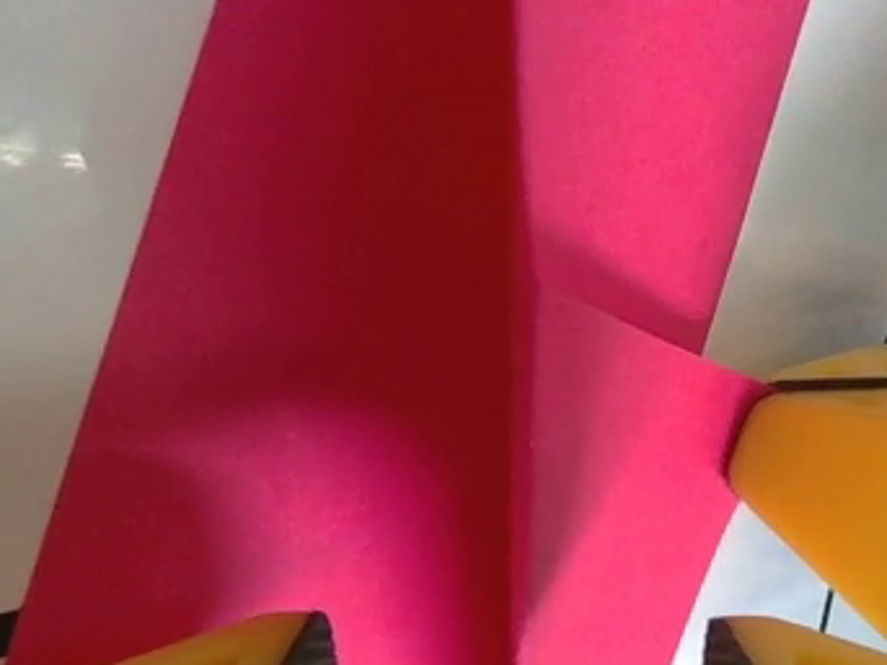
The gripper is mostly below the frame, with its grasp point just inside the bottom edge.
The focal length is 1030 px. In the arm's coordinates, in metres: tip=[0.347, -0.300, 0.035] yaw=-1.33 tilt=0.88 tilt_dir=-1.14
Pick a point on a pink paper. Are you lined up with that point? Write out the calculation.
Pink paper: pixel (391, 399)
Where the gripper would land if lowered vertically: (347, 566)
Error right in the picture ≈ 0.007 m
Error up in the picture ≈ 0.018 m
Picture right, in the arm's axes = (cos(yaw), sin(yaw)) = (cos(-1.33), sin(-1.33)) = (0.238, -0.971)
Picture up, in the arm's axes = (-sin(yaw), cos(yaw)) = (0.971, 0.238)
Move = error right · picture right + error up · picture up = 0.007 · (0.238, -0.971) + 0.018 · (0.971, 0.238) = (0.019, -0.003) m
New position = tip + move = (0.347, -0.300) + (0.019, -0.003) = (0.366, -0.303) m
Distance to move = √(0.019² + (-0.003)²) = 0.019 m
Lined up (within 0.02 m)? 0.019 < 0.02, so yes
